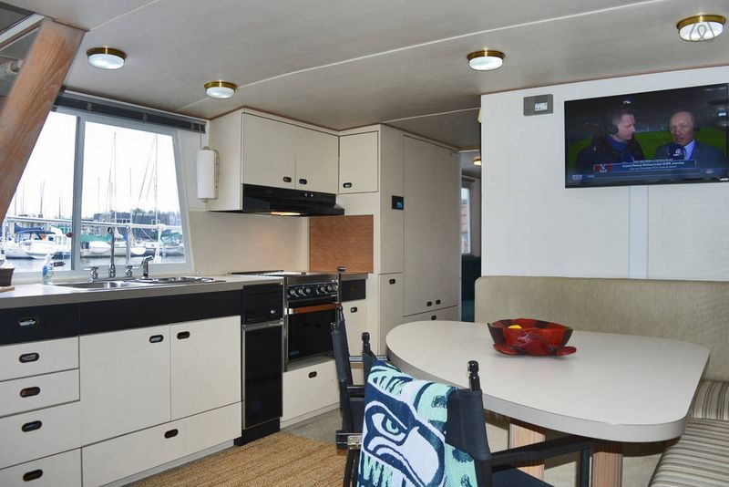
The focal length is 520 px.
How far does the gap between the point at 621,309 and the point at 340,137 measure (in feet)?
8.92

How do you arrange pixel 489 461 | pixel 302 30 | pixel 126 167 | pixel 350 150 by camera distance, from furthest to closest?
pixel 350 150
pixel 126 167
pixel 302 30
pixel 489 461

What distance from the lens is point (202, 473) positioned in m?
2.89

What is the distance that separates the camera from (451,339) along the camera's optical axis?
211cm

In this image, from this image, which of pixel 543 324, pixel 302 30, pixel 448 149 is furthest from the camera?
pixel 448 149

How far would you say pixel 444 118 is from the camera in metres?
4.24

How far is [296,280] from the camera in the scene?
3729 millimetres

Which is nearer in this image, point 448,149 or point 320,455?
point 320,455

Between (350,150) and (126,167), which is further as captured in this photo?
(350,150)

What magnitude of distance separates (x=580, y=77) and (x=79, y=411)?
11.2 feet

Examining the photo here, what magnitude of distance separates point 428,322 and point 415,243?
7.48 ft

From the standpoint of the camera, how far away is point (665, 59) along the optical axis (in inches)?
115

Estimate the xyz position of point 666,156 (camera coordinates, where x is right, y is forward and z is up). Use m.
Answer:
(1.79, 3.07, 0.52)

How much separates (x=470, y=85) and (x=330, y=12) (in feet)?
4.51

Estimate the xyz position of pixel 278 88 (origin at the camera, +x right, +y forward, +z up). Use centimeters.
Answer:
(-57, 339, 102)

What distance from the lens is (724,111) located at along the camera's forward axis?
2951 mm

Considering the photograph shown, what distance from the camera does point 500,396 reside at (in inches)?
52.8

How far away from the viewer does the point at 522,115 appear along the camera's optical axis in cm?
353

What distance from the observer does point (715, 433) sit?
6.50ft

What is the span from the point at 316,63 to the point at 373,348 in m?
2.40

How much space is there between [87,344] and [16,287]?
657mm

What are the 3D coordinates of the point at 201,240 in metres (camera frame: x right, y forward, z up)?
(-1.26, 4.01, 0.02)
